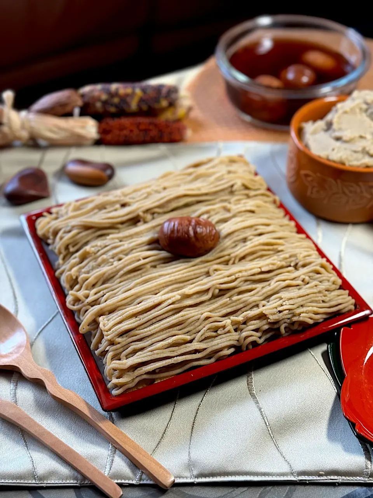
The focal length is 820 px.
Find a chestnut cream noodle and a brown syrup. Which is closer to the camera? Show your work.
Chestnut cream noodle: at (178, 290), depth ≈ 48.5 cm
Brown syrup: at (276, 69), depth ≈ 64.3 cm
Depths: 48.5 < 64.3
Closer: chestnut cream noodle
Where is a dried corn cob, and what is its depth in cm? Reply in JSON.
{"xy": [127, 98], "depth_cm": 62.1}
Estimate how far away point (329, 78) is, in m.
0.633
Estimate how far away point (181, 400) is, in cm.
47.6
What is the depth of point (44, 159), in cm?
61.5
